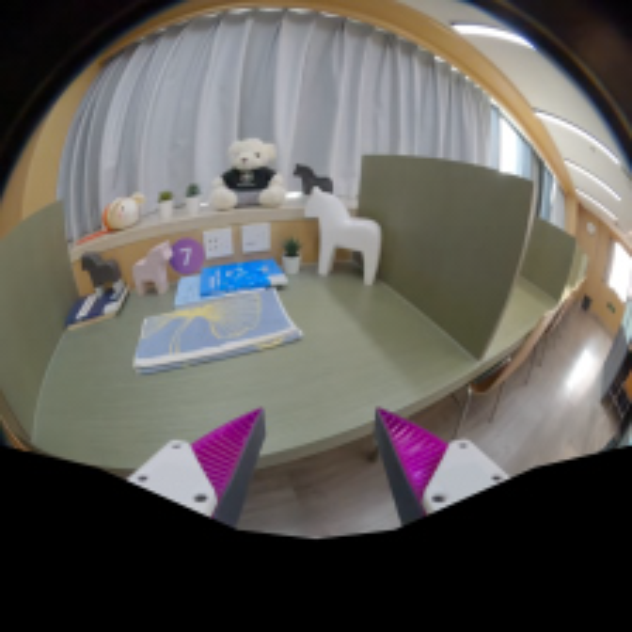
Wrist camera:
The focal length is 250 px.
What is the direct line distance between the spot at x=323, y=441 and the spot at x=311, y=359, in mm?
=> 166 mm.
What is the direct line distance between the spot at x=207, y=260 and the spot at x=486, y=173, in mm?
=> 779 mm.
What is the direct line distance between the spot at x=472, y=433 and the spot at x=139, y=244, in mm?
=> 1698 mm.
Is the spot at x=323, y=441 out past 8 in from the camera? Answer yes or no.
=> Yes.
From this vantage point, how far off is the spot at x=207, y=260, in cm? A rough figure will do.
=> 71 cm.
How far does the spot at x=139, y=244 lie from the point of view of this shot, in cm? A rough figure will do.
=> 59 cm.
